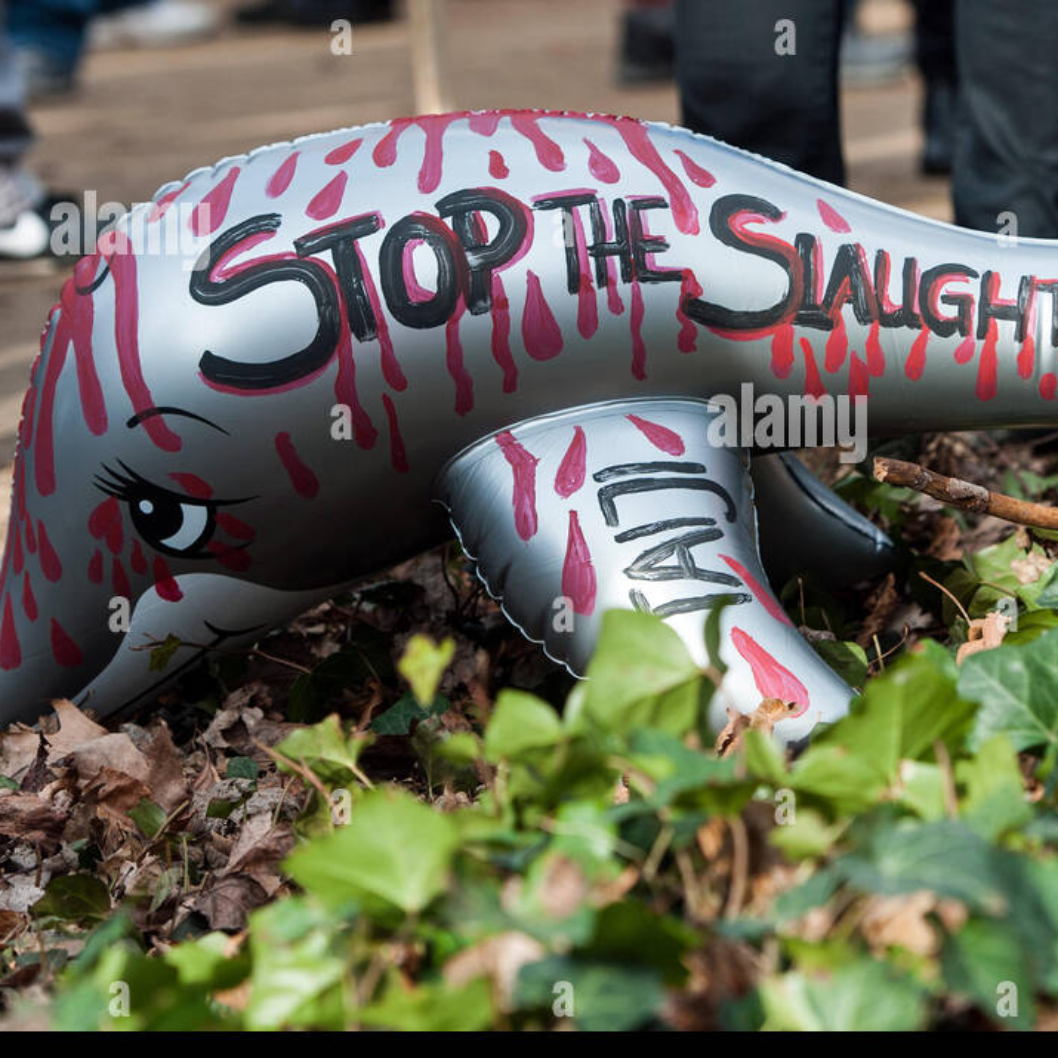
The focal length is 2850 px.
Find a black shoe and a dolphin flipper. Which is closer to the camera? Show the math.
Black shoe: at (318, 9), depth ≈ 420.2 cm
Dolphin flipper: at (635, 546), depth ≈ 138.8 cm
Depths: 138.8 < 420.2
Answer: dolphin flipper
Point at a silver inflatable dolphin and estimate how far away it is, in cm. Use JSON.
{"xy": [657, 360], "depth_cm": 143.6}
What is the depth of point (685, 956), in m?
1.147
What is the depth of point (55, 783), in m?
1.506
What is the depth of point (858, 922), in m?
1.164
